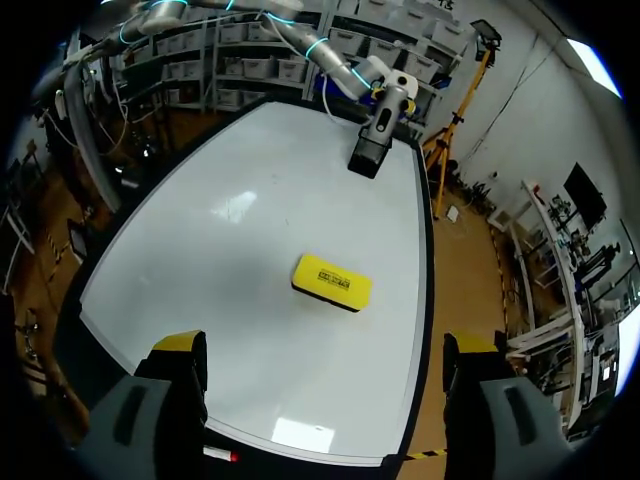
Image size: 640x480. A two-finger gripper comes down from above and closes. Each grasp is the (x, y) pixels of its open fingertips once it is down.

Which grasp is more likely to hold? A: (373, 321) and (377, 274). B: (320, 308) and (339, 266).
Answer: B

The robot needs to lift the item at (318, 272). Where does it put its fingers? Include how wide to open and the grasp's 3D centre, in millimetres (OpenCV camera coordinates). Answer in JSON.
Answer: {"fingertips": [[313, 309], [336, 262]], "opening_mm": 86, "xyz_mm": [0, 59, 306]}

